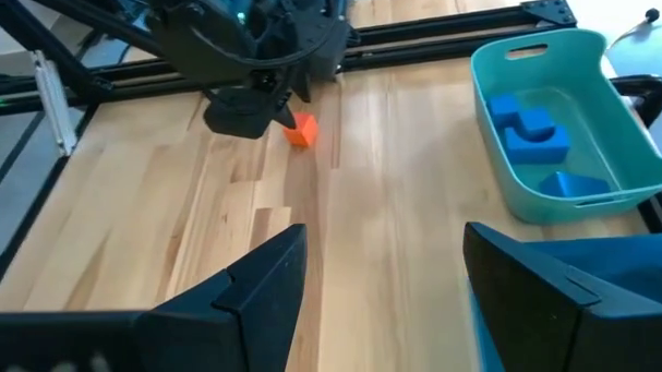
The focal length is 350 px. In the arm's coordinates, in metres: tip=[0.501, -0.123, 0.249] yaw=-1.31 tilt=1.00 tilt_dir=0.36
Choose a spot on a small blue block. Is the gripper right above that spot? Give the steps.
Small blue block: pixel (563, 184)
Spot straight below the gripper: (413, 364)
Gap right in the picture ≈ 0.163 m
Gap up in the picture ≈ 0.149 m
Picture right, in the arm's axes = (cos(yaw), sin(yaw)) = (cos(-1.31), sin(-1.31)) = (0.258, -0.966)
Picture up, in the arm's axes = (-sin(yaw), cos(yaw)) = (0.966, 0.258)
Move = gap right * picture right + gap up * picture up = 0.163 * (0.258, -0.966) + 0.149 * (0.966, 0.258) = (0.186, -0.119) m
Goal = tip + move = (0.501, -0.123) + (0.186, -0.119) = (0.687, -0.242) m
Length of the move = sqrt(0.186^2 + (-0.119)^2) = 0.221 m
Lined up (within 0.02 m)? 0.221 >= 0.02, so no
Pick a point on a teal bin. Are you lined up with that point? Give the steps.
Teal bin: pixel (553, 78)
Spot straight below the gripper: (413, 364)
Gap right in the picture ≈ 0.199 m
Gap up in the picture ≈ 0.298 m
Picture right, in the arm's axes = (cos(yaw), sin(yaw)) = (cos(-1.31), sin(-1.31)) = (0.258, -0.966)
Picture up, in the arm's axes = (-sin(yaw), cos(yaw)) = (0.966, 0.258)
Move = gap right * picture right + gap up * picture up = 0.199 * (0.258, -0.966) + 0.298 * (0.966, 0.258) = (0.339, -0.115) m
Goal = tip + move = (0.501, -0.123) + (0.339, -0.115) = (0.840, -0.238) m
Length of the move = sqrt(0.339^2 + (-0.115)^2) = 0.358 m
Lined up (within 0.02 m)? 0.358 >= 0.02, so no
